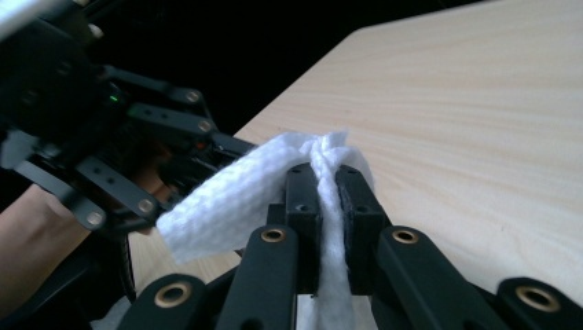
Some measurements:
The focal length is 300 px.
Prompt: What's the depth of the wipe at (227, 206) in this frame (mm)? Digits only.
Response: 97

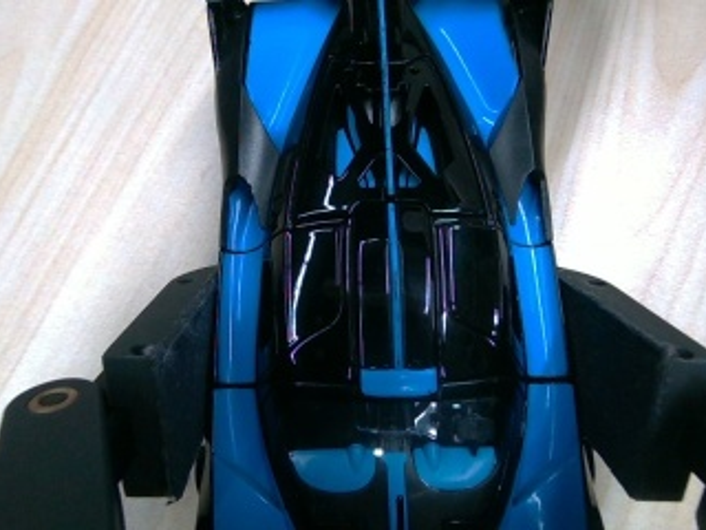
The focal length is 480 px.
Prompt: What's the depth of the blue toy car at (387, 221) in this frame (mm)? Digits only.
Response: 76

